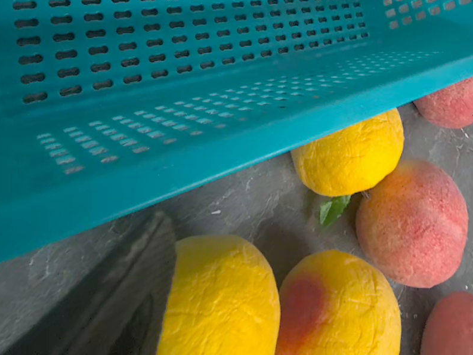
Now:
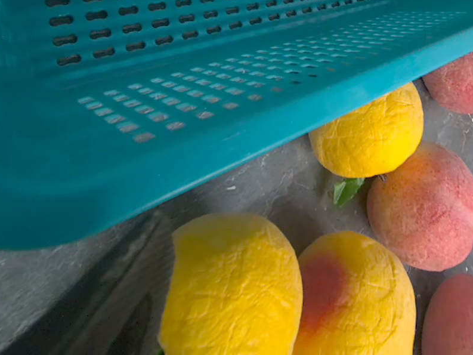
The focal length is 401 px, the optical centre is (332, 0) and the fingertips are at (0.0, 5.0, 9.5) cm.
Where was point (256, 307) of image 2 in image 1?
[228, 323]
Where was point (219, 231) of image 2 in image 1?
[193, 252]
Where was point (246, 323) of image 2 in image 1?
[218, 338]
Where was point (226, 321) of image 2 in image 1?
[198, 337]
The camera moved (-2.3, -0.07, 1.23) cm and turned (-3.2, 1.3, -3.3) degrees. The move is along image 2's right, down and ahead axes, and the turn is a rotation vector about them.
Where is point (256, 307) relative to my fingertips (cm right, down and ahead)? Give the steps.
Match in image 1: (228, 323)
Lens distortion: small
With the camera's turn undone = (228, 323) rotated by (3.2, -1.3, 3.3) degrees = (206, 283)
Parallax in x = 206 - 256 = -50 px
Pixels from centre = 206 - 332 = -126 px
Depth = (focal length * move right - pixels from centre * move ahead) / parallax = (401 * (-2.3) - (-126) * 1.23) / (-50) = (-922.3 - (-154.98)) / (-50) = -767.32 / (-50) = 15.3 cm
Right of the camera ≈ -2.9 cm
Down from the camera ≈ 11.0 cm
Offset = (right, down, depth) - fingertips = (-2.9, 11.0, 15.3) - (0.0, 5.0, 9.5) = (-2.9, 6.0, 5.8) cm
Is that point where the fingertips would close? no
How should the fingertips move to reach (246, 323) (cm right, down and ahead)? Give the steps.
Match in image 1: (218, 338)
Lens distortion: small
With the camera's turn undone = (218, 338) rotated by (3.2, -1.3, 3.3) degrees = (195, 297)
Parallax in x = 195 - 246 = -51 px
Pixels from centre = 195 - 332 = -137 px
Depth = (focal length * move right - pixels from centre * move ahead) / parallax = (401 * (-2.3) - (-137) * 1.23) / (-51) = (-922.3 - (-168.51)) / (-51) = -753.79 / (-51) = 14.8 cm
Right of the camera ≈ -3.2 cm
Down from the camera ≈ 11.2 cm
Offset = (right, down, depth) - fingertips = (-3.2, 11.2, 14.8) - (0.0, 5.0, 9.5) = (-3.2, 6.2, 5.3) cm
Is that point where the fingertips would close? no
